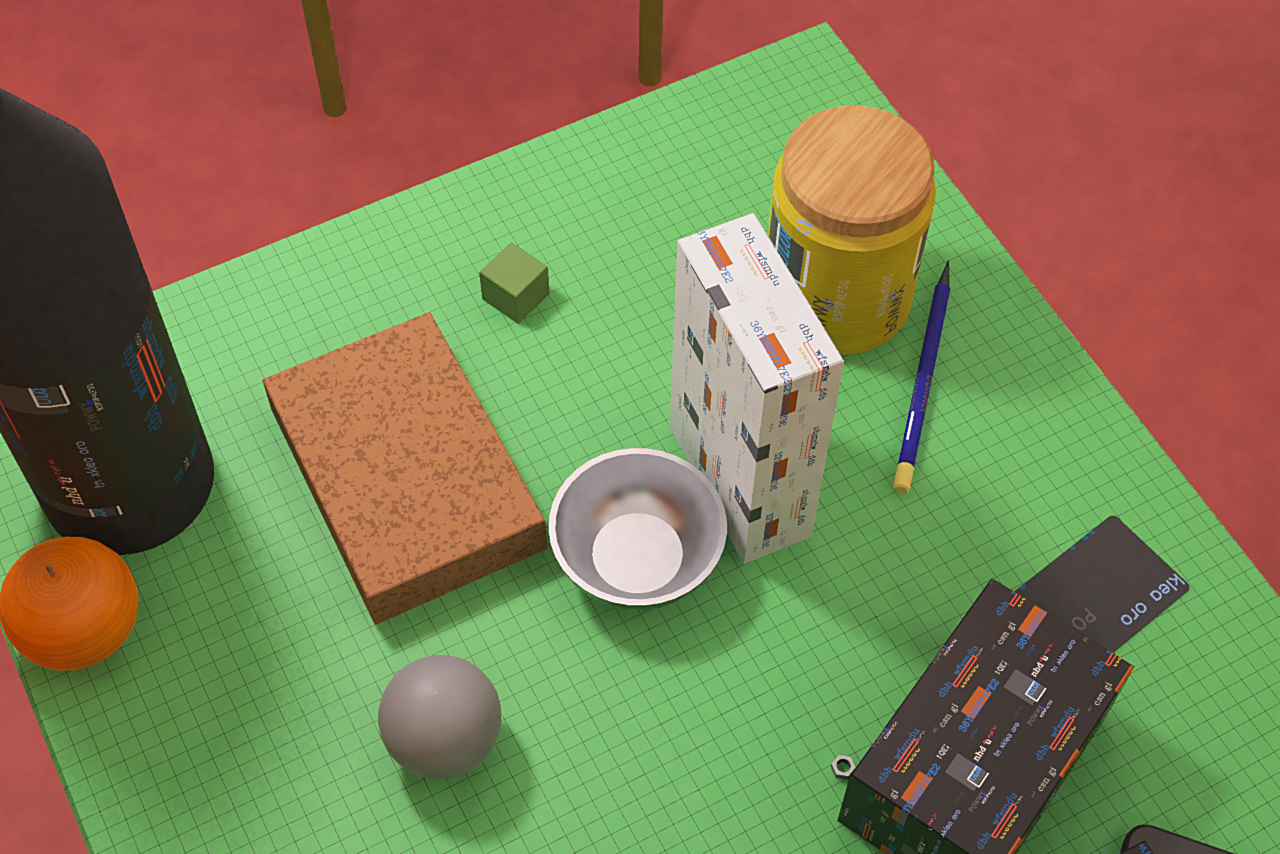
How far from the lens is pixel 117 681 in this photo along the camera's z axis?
90.0 centimetres

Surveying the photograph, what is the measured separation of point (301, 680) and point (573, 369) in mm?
221

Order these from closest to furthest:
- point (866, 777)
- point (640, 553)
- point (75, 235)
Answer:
point (75, 235)
point (866, 777)
point (640, 553)

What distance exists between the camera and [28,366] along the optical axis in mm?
789

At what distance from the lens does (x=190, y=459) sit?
916 mm

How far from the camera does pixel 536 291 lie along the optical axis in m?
1.006

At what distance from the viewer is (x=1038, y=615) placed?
2.812 feet

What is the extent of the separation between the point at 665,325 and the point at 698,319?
15.8 cm

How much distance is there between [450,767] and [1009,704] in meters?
0.252

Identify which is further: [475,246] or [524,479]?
[475,246]

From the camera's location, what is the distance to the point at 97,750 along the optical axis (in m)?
0.882

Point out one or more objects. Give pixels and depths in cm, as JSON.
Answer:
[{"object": "ball", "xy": [439, 717], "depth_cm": 83.4}, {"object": "box", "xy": [751, 384], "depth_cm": 81.3}]

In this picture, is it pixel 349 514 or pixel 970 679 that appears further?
pixel 349 514

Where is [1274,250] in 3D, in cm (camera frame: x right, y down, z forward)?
(72.5, -20.2, 213.5)

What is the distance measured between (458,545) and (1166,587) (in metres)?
0.352

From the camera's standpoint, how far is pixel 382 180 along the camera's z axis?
2177 millimetres

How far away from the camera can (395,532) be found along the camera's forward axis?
2.981ft

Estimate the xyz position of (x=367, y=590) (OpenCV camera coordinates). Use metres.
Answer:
(-0.130, 0.078, 0.892)
